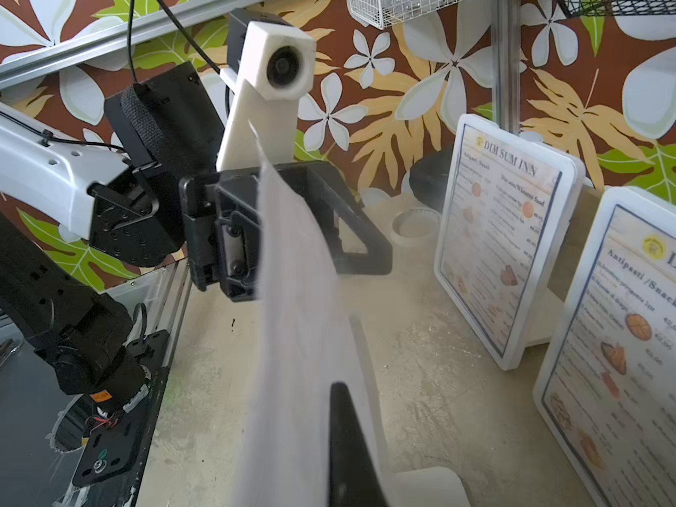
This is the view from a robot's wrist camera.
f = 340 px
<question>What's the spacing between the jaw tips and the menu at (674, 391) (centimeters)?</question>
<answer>22.7 centimeters.</answer>
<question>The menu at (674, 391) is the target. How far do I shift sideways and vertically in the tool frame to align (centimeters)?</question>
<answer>Right: 19.9 centimeters / down: 8.4 centimeters.</answer>
